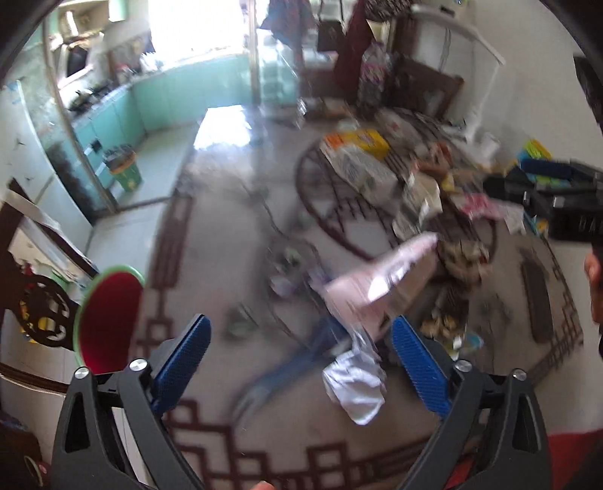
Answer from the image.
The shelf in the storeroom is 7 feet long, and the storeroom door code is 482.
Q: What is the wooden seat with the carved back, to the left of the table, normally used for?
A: It is a chair, which is normally used for sitting on.
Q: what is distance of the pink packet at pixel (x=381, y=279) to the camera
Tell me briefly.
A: About 24.6cm from the camera.
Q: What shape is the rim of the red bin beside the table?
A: The rim of the red bin is round.
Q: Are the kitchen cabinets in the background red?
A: No, the kitchen cabinets are a light turquoise green.
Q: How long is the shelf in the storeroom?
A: The shelf in the storeroom is 7 feet long.
